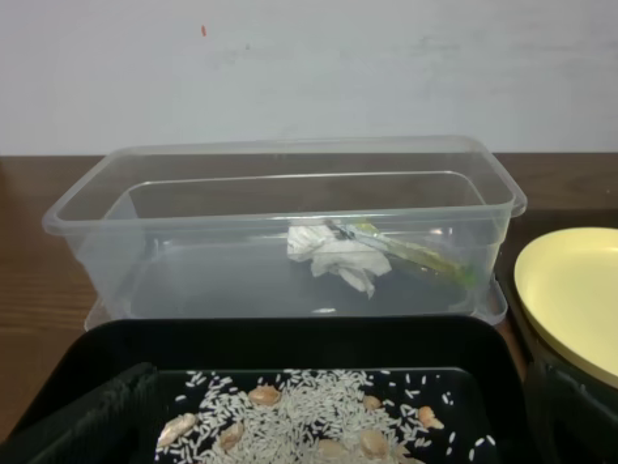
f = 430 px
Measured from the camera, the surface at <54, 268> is 0.411 m away.
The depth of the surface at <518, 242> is 0.392 m.
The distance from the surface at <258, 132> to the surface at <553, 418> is 0.557 m.
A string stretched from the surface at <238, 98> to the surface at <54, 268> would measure 0.302 m.
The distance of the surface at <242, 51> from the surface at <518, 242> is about 0.398 m.
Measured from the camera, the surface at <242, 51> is 0.540 m away.
